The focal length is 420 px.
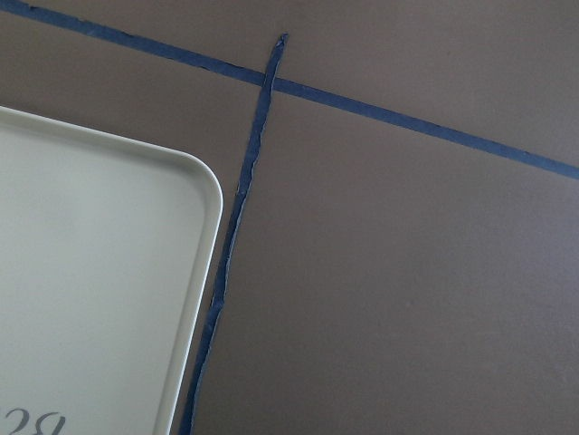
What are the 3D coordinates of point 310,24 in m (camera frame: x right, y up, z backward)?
(0.016, 0.146, -0.316)

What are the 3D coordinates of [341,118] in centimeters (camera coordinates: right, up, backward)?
(3.9, 7.6, -31.7)

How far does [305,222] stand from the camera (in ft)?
1.007

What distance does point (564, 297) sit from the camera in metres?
0.343

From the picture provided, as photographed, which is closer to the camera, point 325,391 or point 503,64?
point 325,391

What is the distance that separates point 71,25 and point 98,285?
177 mm

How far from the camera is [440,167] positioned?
329mm

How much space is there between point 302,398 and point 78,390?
149 millimetres

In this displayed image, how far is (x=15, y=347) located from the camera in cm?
26.5

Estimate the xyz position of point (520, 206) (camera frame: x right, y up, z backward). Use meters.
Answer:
(0.187, 0.011, -0.341)

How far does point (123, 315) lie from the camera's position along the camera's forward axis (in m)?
0.278

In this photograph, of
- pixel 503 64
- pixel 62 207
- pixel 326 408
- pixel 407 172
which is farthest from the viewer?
pixel 503 64

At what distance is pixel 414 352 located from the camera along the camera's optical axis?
31.7 cm

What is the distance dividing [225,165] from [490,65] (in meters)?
0.231

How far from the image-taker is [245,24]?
307mm

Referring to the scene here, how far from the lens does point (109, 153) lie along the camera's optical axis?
0.924 ft

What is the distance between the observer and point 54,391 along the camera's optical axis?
268 mm

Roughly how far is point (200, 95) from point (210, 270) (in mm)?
123

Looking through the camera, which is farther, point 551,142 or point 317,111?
point 551,142

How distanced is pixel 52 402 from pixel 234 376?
11.6cm

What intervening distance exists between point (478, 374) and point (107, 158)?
315 mm

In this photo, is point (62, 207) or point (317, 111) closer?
point (62, 207)

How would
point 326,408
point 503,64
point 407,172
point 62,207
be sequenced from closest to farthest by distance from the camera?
point 62,207 → point 326,408 → point 407,172 → point 503,64
